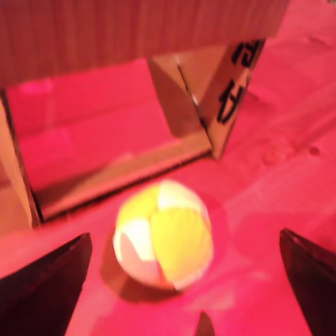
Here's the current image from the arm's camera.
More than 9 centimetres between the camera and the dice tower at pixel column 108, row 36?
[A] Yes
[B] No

[A]

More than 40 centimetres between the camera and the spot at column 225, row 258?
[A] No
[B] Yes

[A]

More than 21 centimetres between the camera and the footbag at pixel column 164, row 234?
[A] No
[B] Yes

[A]

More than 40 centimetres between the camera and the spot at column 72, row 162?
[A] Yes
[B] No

[B]

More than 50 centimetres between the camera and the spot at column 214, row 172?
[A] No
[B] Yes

[A]

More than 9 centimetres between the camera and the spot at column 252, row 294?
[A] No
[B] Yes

[B]

